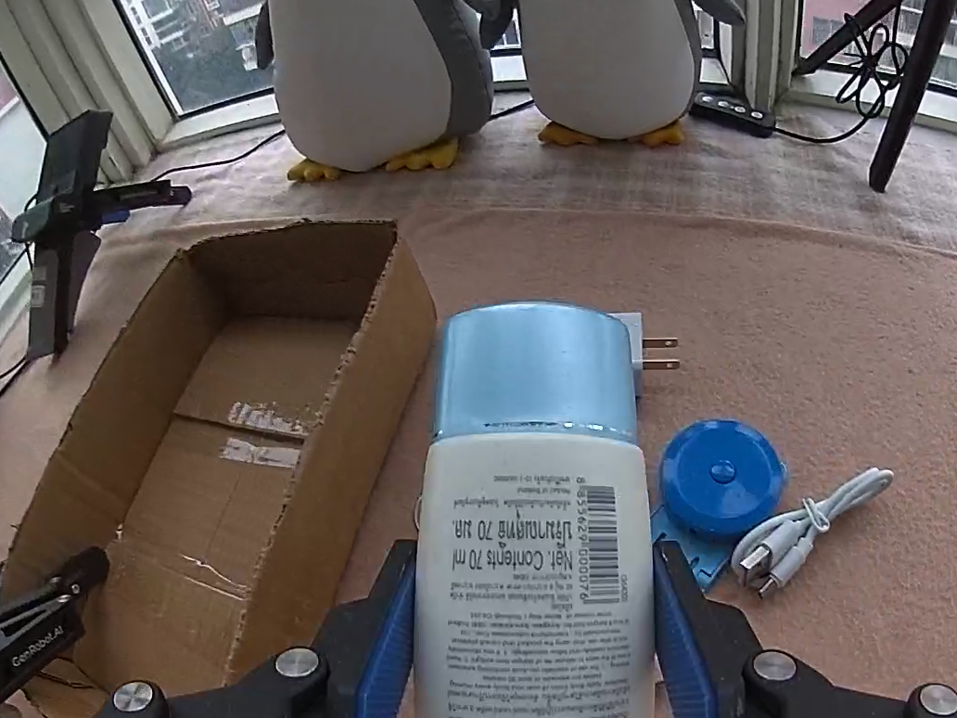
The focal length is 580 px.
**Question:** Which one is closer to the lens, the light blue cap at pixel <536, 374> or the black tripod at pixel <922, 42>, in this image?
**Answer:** The light blue cap.

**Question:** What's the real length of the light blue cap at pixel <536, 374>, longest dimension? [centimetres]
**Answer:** Approx. 3.9 centimetres.

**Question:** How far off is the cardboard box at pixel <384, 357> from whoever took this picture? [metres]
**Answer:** Approx. 0.236 metres.

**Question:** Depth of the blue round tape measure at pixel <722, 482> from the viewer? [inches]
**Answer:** Approx. 8.3 inches.

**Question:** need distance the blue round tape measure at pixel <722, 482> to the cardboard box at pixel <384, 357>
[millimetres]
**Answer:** Approx. 146 millimetres.

